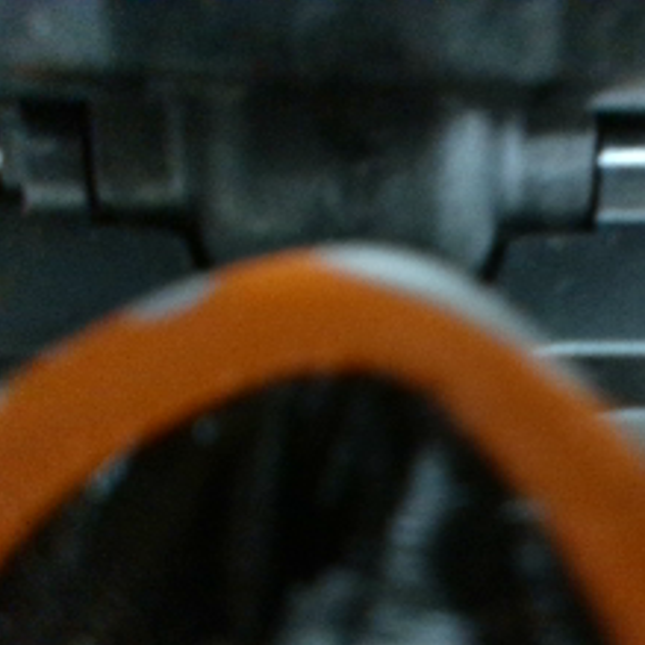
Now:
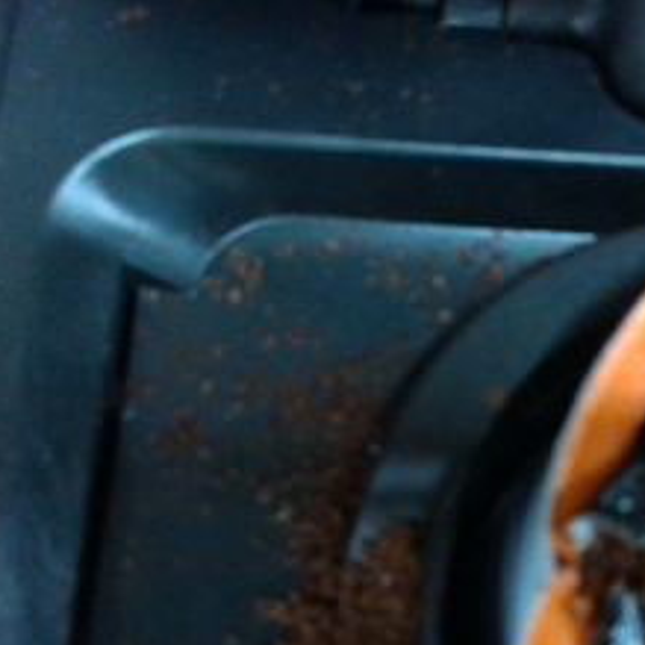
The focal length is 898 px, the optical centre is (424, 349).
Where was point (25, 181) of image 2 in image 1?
out of view
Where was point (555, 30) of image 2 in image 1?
[151, 207]
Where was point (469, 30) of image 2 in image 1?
[55, 212]
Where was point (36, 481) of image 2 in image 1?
out of view
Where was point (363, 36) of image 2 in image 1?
out of view
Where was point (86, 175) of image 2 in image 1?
out of view
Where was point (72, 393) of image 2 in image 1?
out of view
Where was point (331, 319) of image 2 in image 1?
out of view
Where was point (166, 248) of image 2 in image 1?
out of view
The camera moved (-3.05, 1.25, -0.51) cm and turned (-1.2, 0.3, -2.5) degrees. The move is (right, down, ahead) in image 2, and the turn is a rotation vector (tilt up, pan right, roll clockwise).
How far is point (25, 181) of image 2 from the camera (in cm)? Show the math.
In image 1: out of view, so can't triangulate
Depth by eye: about 6.4 cm
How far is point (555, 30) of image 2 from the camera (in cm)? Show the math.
In image 1: (151, 207)
Lens distortion: small
Corrected for the turn = (151, 207) rotated by (1.2, -0.3, 2.5) degrees = (152, 175)
Parallax in x = 152 - 555 = -403 px
Pixels from centre = 152 - 424 = -272 px
Depth = (focal length * move right - pixels from centre * move ahead) / parallax = (898 * (-3.05) - (-272) * (-0.51)) / (-403) = (-2738.9 - 138.72) / (-403) = -2877.62 / (-403) = 7.1 cm
